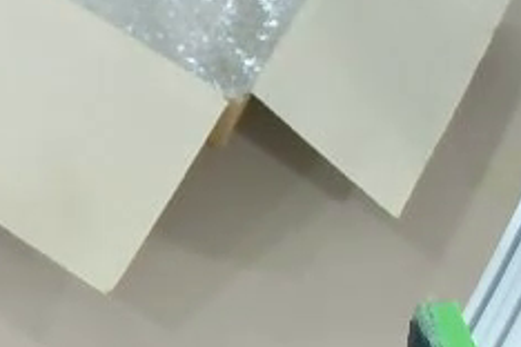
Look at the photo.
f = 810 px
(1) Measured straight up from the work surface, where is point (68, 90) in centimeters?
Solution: 8.7
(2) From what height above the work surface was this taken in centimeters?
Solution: 50.4
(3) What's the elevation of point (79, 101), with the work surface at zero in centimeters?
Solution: 8.6
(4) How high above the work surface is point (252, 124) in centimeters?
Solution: 0.0
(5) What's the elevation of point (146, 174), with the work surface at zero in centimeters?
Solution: 8.1
